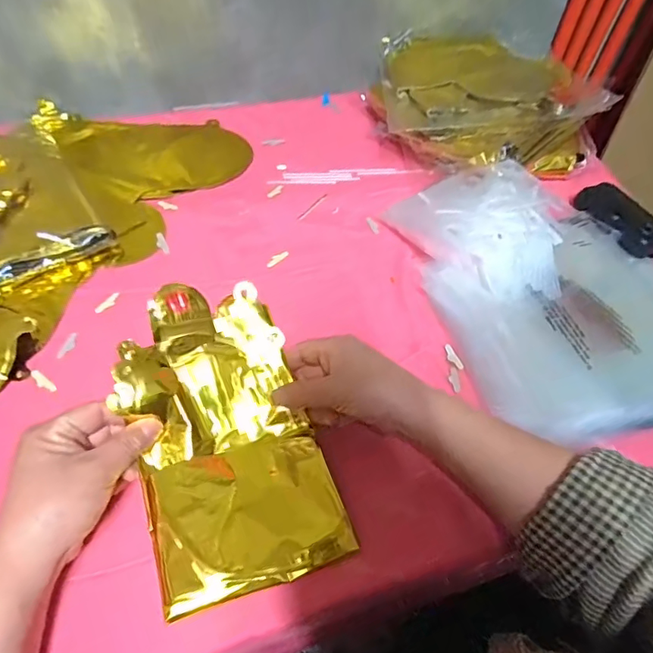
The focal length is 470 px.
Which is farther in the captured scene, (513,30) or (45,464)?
(513,30)

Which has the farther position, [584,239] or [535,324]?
[584,239]

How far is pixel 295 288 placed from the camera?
491mm

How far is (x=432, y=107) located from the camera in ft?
1.834

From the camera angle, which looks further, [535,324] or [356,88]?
[356,88]

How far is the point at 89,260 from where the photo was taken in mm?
503

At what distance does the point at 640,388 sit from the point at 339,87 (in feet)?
1.728

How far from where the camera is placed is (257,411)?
0.360 metres

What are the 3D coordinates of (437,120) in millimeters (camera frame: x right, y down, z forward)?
(128, -222, 562)

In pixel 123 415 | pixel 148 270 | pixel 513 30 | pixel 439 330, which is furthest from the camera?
pixel 513 30

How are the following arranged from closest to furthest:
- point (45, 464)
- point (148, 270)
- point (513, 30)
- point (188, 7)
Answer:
point (45, 464), point (148, 270), point (188, 7), point (513, 30)

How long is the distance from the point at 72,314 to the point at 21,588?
25.8 cm

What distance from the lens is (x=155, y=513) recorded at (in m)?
0.316

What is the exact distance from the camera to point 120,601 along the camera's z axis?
0.378 meters

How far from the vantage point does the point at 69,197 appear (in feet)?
1.750

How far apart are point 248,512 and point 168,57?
1.718 feet

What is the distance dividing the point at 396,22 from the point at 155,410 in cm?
55.6

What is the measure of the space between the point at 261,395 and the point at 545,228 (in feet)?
1.087

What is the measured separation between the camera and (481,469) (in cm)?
31.1

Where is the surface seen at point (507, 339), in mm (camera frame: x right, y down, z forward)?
(161, 15, 406)

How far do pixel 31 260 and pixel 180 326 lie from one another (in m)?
0.222

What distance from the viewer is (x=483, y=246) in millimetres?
450

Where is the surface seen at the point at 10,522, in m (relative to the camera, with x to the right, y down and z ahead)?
(-0.176, 0.112, 0.265)
